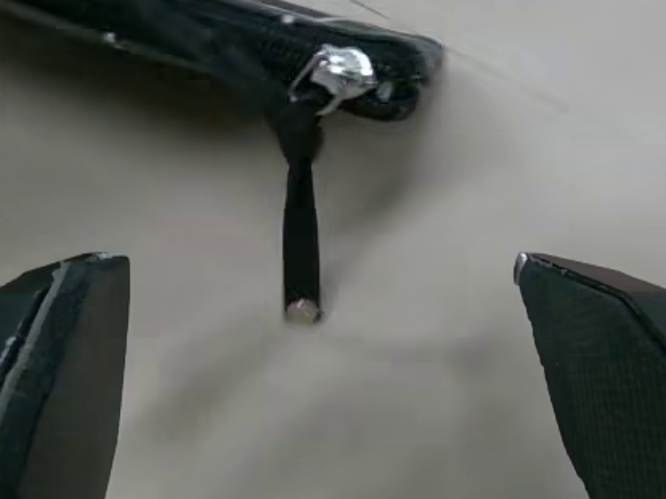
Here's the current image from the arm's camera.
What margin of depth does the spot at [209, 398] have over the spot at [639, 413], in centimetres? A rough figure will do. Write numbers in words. five centimetres
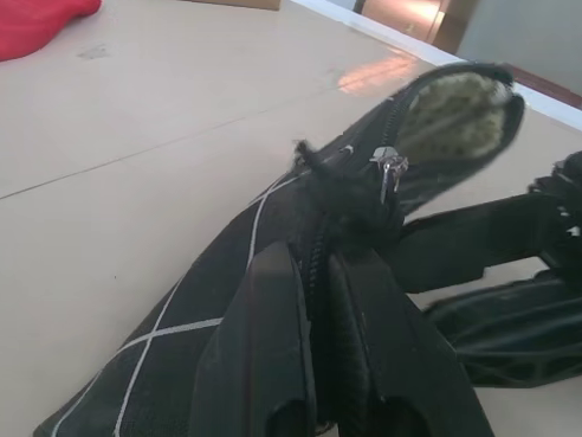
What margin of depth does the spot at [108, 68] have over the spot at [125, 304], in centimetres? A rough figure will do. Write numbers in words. twenty centimetres
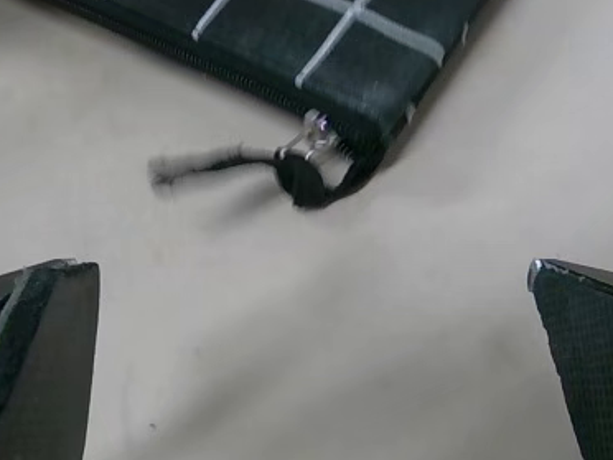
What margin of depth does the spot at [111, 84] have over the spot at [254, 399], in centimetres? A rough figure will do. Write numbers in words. six centimetres
